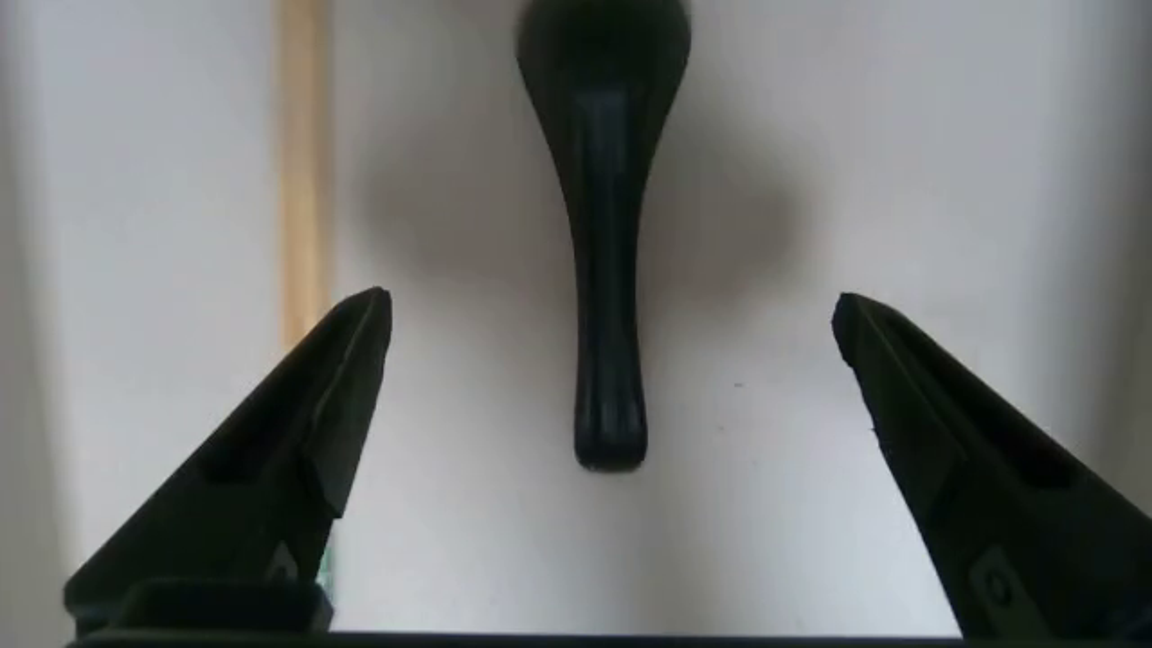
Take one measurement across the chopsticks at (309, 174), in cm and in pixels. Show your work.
True size ≈ 1.7 cm
Endpoints: (279, 175), (331, 174)
Apparent size = √((331 − 279)² + (175 − 174)²) = 52 px
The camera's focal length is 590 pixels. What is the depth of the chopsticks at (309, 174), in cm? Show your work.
Distance from the camera = focal length × true size ÷ apparent size = 590 × 1.7 ÷ 52 = 19.3 cm
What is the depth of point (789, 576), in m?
0.201
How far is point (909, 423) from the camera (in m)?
0.100
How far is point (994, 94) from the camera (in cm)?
16.8
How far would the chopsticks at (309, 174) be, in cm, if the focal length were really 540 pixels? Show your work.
Distance from the camera = focal length × true size ÷ apparent size = 540 × 1.7 ÷ 52 = 17.7 cm
